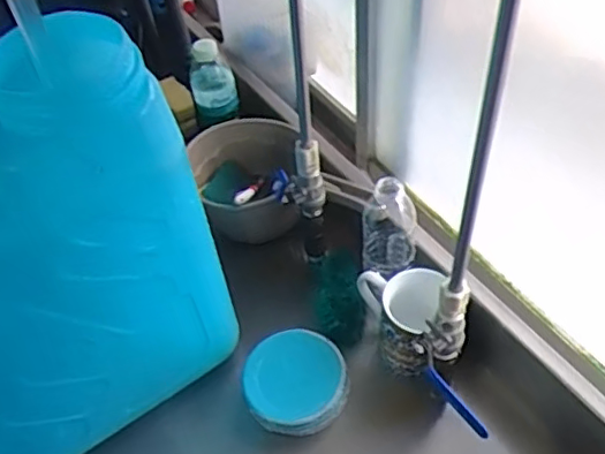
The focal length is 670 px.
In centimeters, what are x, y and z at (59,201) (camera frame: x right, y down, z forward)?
(-18.5, -2.0, 52.0)

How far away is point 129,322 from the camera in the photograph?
24.84 inches

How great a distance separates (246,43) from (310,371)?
0.53 metres

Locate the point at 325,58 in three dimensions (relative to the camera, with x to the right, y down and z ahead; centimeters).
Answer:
(3.4, -25.1, 99.3)

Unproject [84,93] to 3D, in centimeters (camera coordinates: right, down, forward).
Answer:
(-16.7, -10.2, 52.3)

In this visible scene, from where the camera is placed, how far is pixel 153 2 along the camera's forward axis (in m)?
1.11

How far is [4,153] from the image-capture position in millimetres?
518

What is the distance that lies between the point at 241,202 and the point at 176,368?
9.16 inches

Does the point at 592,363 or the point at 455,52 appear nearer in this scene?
the point at 592,363

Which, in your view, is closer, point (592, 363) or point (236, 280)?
point (592, 363)

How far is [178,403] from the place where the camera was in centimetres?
75.9

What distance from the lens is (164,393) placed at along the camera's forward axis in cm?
72.8

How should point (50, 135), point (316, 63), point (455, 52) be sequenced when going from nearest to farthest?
point (50, 135), point (455, 52), point (316, 63)

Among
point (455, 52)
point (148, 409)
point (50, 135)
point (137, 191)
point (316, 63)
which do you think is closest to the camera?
point (50, 135)

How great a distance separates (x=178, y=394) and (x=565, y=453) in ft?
1.54

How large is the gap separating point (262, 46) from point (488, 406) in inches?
23.36

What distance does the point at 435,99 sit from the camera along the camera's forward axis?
2.898 ft

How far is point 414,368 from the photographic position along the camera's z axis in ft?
2.48

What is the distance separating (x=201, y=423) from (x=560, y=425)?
42.7cm

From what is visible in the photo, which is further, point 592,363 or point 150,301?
point 592,363

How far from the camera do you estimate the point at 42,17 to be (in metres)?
0.53

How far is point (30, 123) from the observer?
1.670 feet

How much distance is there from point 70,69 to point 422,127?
1.717 ft
